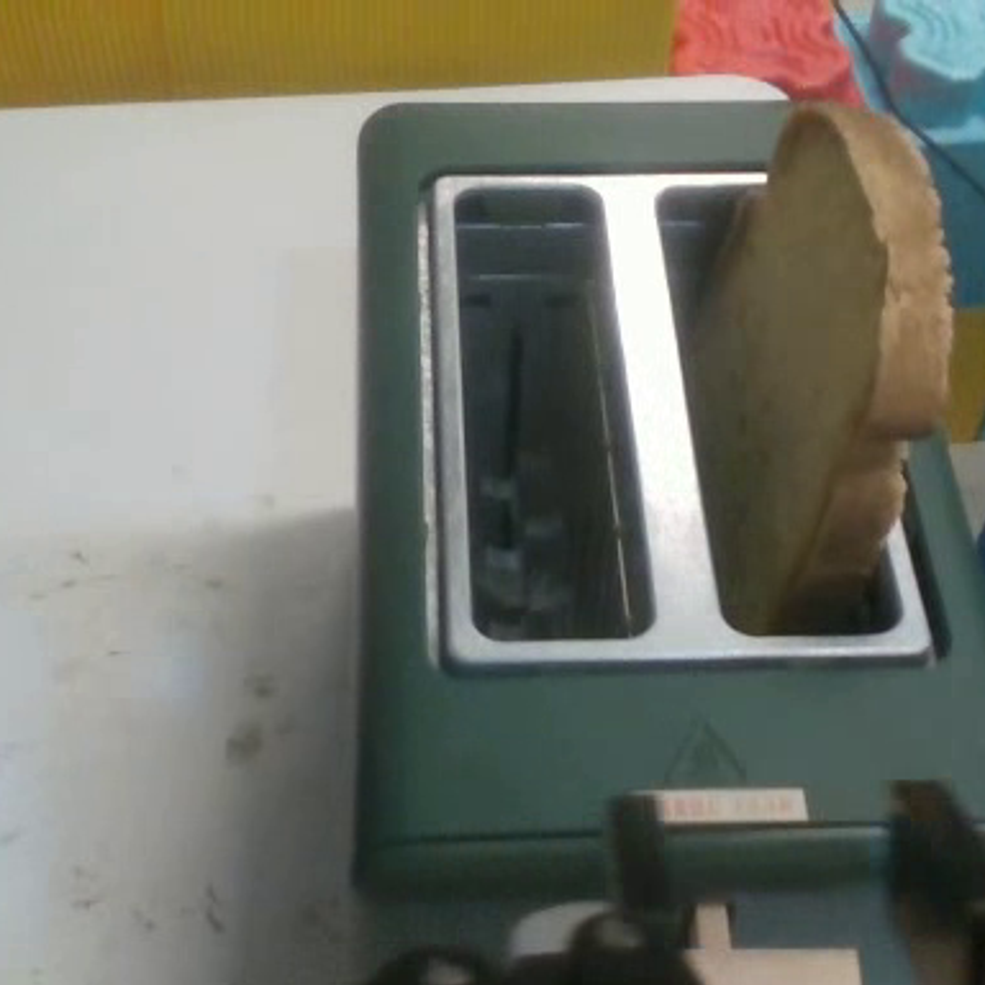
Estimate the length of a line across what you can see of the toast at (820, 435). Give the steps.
True size ≈ 10.5 cm
Endpoints: (820, 103), (820, 616)
Size in the image = 616 − 103 = 513 px
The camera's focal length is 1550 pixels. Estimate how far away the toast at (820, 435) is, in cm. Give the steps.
Depth = focal length × true size / size in the image = 1550 × 10.5 / 513 = 31.7 cm
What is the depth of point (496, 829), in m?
0.268
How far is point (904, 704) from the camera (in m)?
0.287
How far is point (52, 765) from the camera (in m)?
0.452
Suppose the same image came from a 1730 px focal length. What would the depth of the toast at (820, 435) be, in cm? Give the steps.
Depth = focal length × true size / size in the image = 1730 × 10.5 / 513 = 35.4 cm
